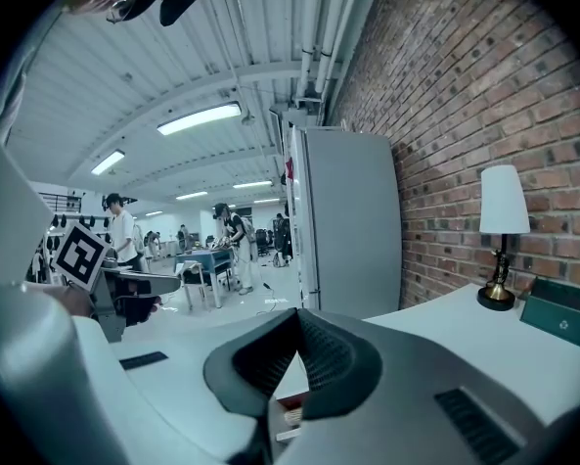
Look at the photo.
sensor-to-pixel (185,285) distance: 2.02 metres.
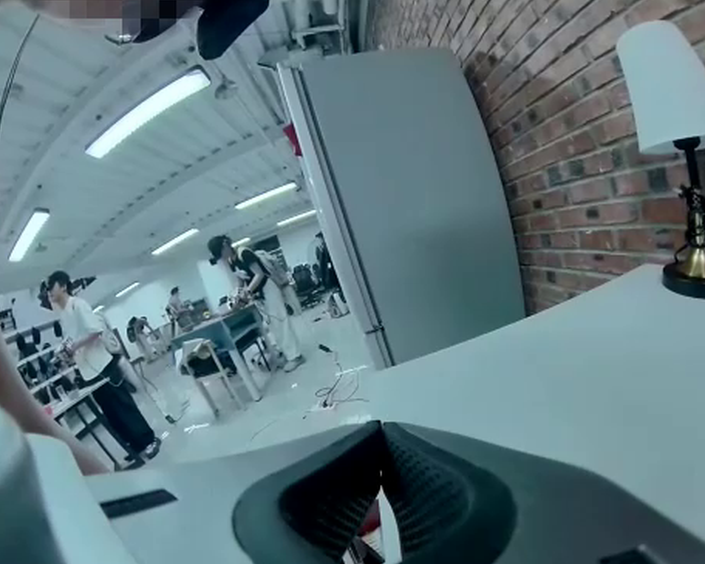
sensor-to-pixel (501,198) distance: 0.70 metres.
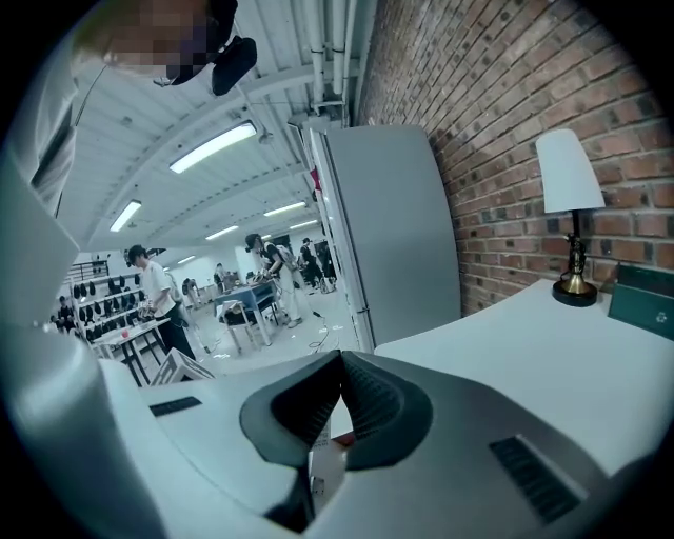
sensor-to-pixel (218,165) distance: 2.34 metres.
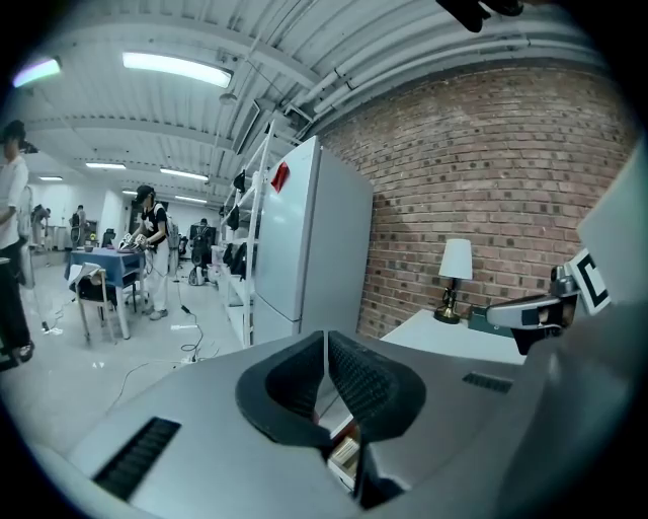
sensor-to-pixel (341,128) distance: 1.57 metres.
